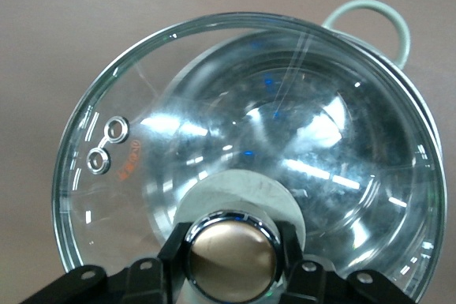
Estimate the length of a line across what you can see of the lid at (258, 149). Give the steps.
Physical size ~ 22.0 cm
Endpoints: (64, 133), (441, 165)
Apparent size = sqrt((441 - 64)**2 + (165 - 133)**2) = 378 px
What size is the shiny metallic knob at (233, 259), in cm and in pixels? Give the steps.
Physical size ~ 4.0 cm
Endpoints: (233, 211), (233, 303)
Apparent size = 303 - 211 = 92 px
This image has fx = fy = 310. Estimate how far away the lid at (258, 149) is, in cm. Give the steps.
Depth = focal length * physical size / apparent size = 310 * 22.0 / 378 = 18.0 cm
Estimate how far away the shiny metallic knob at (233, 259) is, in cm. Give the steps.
Depth = focal length * physical size / apparent size = 310 * 4.0 / 92 = 13.5 cm
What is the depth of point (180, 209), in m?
0.154
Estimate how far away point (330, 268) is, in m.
0.184
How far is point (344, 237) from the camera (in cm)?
18.6
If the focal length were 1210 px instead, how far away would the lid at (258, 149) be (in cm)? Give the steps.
Depth = focal length * physical size / apparent size = 1210 * 22.0 / 378 = 70.4 cm
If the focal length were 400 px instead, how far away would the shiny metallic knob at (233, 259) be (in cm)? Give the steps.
Depth = focal length * physical size / apparent size = 400 * 4.0 / 92 = 17.4 cm
